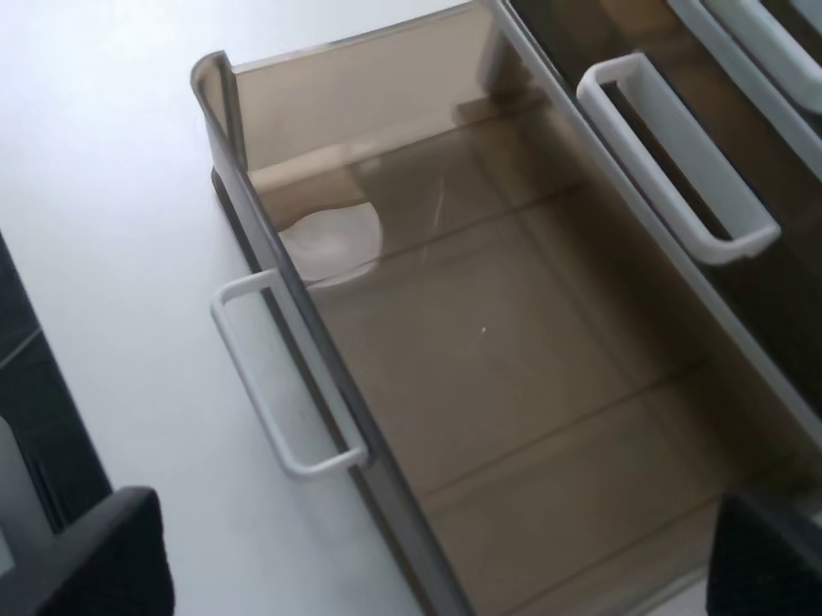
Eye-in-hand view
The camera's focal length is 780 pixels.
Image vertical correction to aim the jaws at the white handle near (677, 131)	Up.
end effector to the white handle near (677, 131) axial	22.8 cm.
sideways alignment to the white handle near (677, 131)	11.4 cm to the right.
